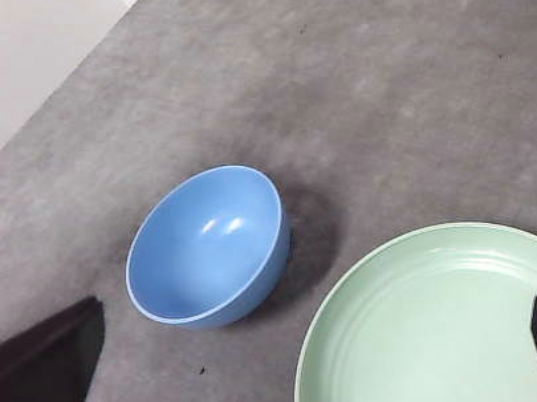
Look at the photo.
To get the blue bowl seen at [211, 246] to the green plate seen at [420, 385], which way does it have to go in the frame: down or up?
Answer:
down
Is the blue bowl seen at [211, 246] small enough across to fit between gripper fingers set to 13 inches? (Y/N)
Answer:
Y.
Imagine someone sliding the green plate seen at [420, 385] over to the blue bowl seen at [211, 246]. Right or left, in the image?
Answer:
left
